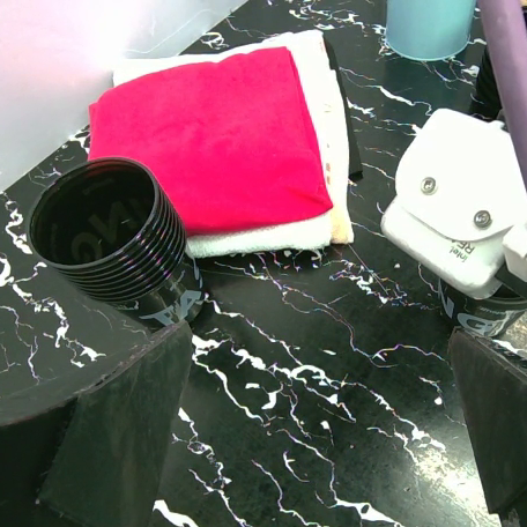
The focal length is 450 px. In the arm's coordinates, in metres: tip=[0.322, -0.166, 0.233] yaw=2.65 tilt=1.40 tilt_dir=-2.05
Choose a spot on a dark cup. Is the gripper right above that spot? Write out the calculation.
Dark cup: at (106, 228)
Going straight down, the gripper lands at: (351, 457)
Gap right in the image ≈ -0.183 m
Gap up in the image ≈ 0.153 m
Image right, in the arm's axes = (cos(yaw), sin(yaw)) = (cos(2.65), sin(2.65)) = (-0.882, 0.472)
Image up, in the arm's axes = (-sin(yaw), cos(yaw)) = (-0.472, -0.882)
Move = gap right · image right + gap up · image up = -0.183 · (-0.882, 0.472) + 0.153 · (-0.472, -0.882) = (0.089, -0.221) m
Goal = tip + move = (0.322, -0.166) + (0.089, -0.221) = (0.411, -0.387) m
Length of the move = √(0.089² + (-0.221)²) = 0.238 m
Lined up (within 0.02 m)? 0.238 ≥ 0.02, so no
